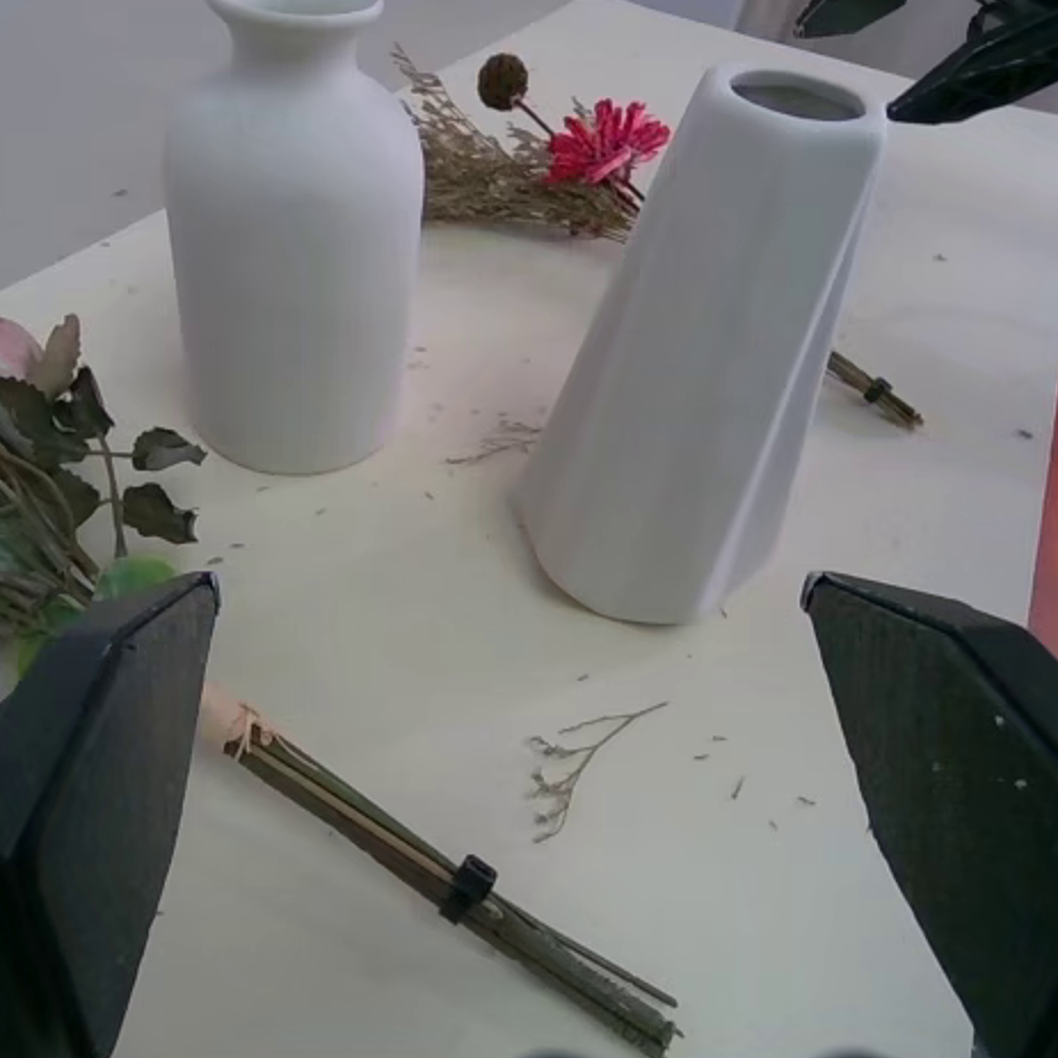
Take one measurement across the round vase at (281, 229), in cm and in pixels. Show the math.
Physical size ≈ 7.1 cm
Edges: (170, 229), (419, 229)
Size in pixels = 419 - 170 = 249 px
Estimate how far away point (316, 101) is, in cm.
22.9
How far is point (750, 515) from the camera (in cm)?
25.1
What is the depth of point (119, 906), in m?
0.073
